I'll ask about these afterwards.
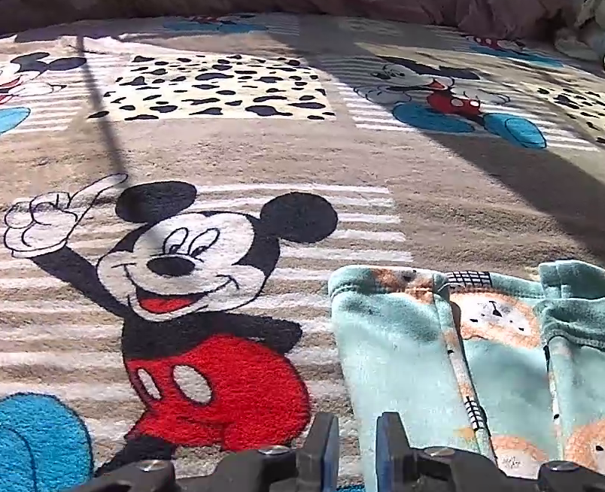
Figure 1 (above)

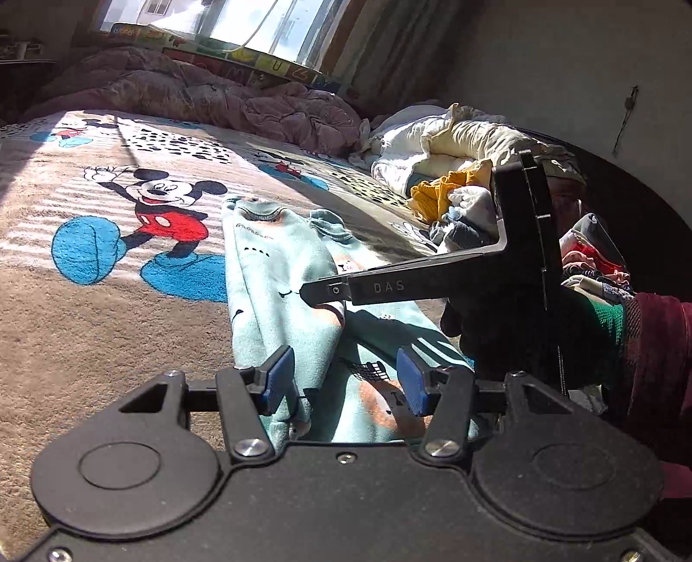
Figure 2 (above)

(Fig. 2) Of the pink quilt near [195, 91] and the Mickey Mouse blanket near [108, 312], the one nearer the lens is the Mickey Mouse blanket.
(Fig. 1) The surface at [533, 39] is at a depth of 47in.
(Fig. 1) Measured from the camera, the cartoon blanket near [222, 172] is 18in away.
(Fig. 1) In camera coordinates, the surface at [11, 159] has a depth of 19in.
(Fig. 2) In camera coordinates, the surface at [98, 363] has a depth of 6in.
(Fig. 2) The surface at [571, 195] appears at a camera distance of 33in.
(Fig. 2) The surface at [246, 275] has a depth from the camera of 10in.
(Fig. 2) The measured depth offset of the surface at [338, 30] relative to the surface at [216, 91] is 10in.
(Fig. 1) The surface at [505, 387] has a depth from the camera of 10in.
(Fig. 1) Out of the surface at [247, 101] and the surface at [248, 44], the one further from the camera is the surface at [248, 44].
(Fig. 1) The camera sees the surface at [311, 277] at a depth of 13in.
